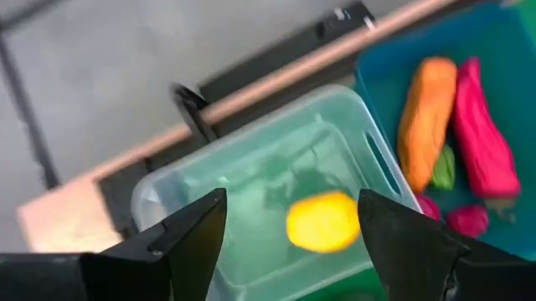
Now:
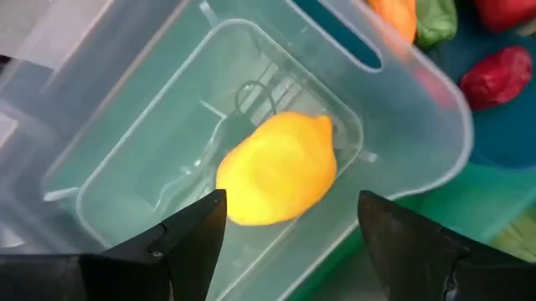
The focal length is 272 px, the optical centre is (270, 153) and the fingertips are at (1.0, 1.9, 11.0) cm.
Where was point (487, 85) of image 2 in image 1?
[460, 224]
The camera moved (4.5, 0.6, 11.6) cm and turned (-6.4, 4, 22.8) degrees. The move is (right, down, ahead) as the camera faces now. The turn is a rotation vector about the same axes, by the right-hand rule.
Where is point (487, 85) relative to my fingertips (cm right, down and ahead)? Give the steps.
Match in image 1: (460, 224)
Lens distortion: small
Without the rotation = (460, 224) rotated by (6.4, -4, -22.8) degrees = (438, 120)
Disparity in x = 438 − 487 = -49 px
Pixels from centre = 438 − 270 = 168 px
Depth = (focal length × move right − pixels from centre × move ahead) ÷ disparity = (272 × 4.5 − 168 × 11.6) ÷ (-49) = (1224 − 1948.8) ÷ (-49) = -724.8 ÷ (-49) = 14.8 cm
Right of the camera ≈ 12.0 cm
Down from the camera ≈ -3.8 cm
From the fingertips = (right, down, depth) − fingertips = (12.0, -3.8, 14.8) − (1.0, 1.9, 11.0) = (11.0, -5.7, 3.8) cm
Would closing now pinch that exact spot? no
